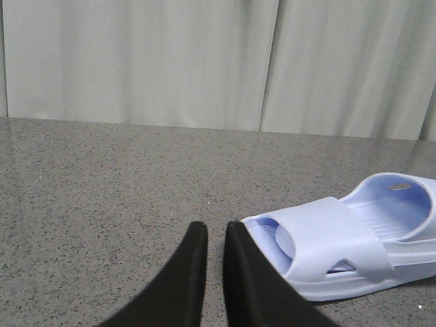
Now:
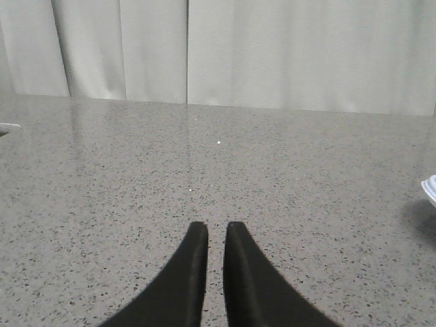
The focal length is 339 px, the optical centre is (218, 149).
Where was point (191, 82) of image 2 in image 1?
[12, 93]
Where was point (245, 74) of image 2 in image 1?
[80, 86]
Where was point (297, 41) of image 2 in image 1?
[136, 55]
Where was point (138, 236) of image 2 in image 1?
out of view
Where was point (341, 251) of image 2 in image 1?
hidden
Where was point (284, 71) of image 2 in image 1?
[124, 85]
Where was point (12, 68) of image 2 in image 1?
out of view
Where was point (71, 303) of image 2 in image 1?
out of view
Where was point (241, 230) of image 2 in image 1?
on the gripper
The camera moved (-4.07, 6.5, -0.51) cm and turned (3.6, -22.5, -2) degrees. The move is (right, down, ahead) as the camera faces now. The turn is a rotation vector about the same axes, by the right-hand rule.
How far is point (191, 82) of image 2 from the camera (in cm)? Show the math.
Match in image 1: (12, 93)
Lens distortion: small
Without the rotation = (12, 93) rotated by (-3.6, 22.5, 2) degrees = (168, 117)
Parallax in y = 117 - 82 = 35 px
Pixels from centre = 117 - 149 = -32 px
Depth = (focal length * move down - pixels from centre * move ahead) / parallax = (339 * 6.5 - (-32) * (-0.51)) / 35 = (2203.5 - 16.32) / 35 = 2187.18 / 35 = 62.5 cm
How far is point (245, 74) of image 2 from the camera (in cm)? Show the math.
Match in image 1: (80, 86)
Lens distortion: small
Without the rotation = (80, 86) rotated by (-3.6, 22.5, 2) degrees = (222, 110)
Parallax in y = 110 - 74 = 36 px
Pixels from centre = 110 - 149 = -39 px
Depth = (focal length * move down - pixels from centre * move ahead) / parallax = (339 * 6.5 - (-39) * (-0.51)) / 36 = (2203.5 - 19.89) / 36 = 2183.61 / 36 = 60.7 cm
